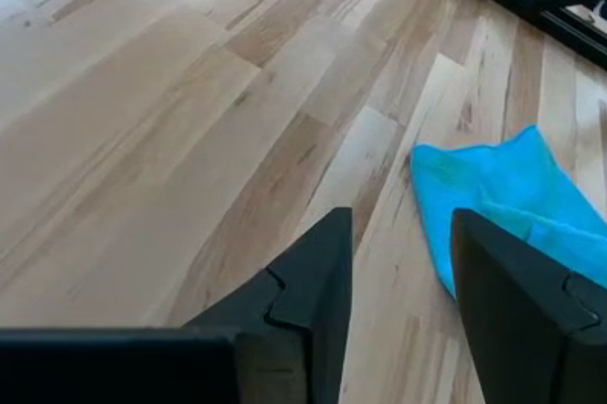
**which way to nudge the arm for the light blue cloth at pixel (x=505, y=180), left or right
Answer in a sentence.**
Pretty sure it's right.

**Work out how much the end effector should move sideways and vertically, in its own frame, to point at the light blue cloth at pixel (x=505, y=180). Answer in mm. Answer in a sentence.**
You'd move 114 millimeters to the right and 122 millimeters down.

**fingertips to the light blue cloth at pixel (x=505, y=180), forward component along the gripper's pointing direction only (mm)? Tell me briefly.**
About 306 millimeters along the axis.

